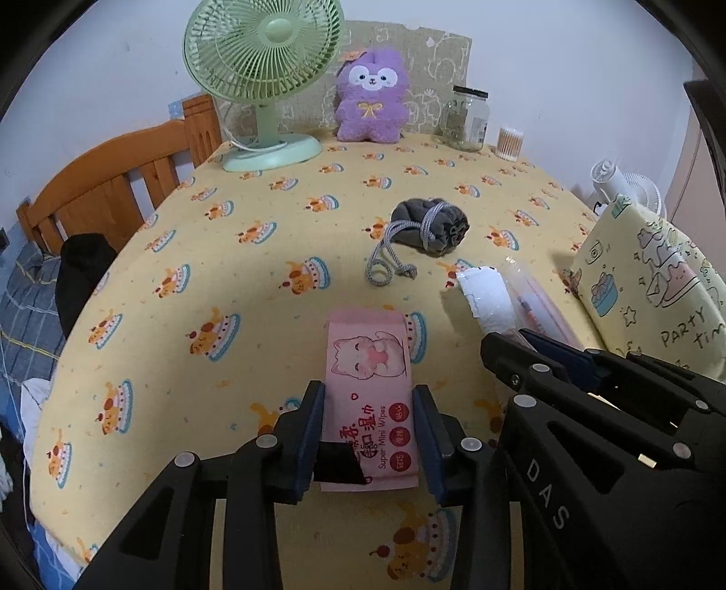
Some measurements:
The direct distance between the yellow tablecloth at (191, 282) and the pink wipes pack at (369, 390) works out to 168 mm.
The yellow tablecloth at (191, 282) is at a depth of 189 mm.
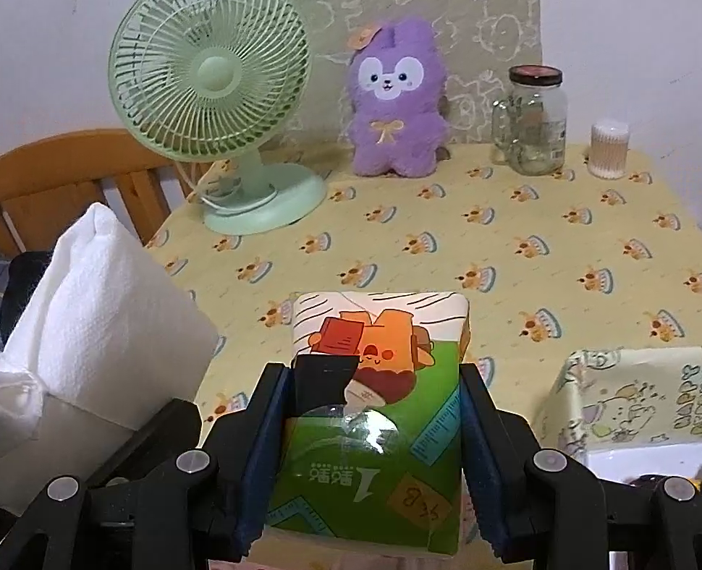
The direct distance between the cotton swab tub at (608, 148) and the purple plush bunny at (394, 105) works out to 292 mm.
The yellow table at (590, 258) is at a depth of 401 mm.
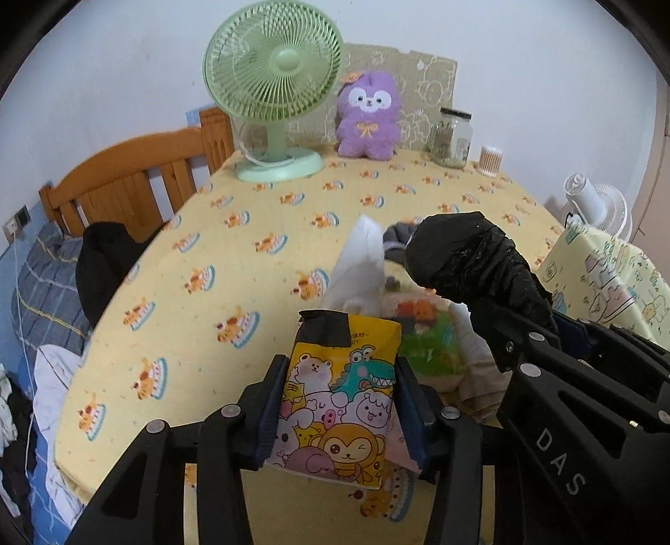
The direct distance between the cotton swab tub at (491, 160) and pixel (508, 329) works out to 575 mm.
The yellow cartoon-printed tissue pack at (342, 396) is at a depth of 92 mm.
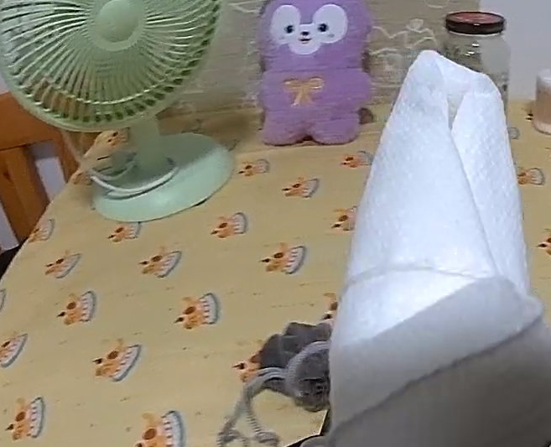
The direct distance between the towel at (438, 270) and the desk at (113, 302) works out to 404 mm.
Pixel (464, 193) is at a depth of 71 mm.
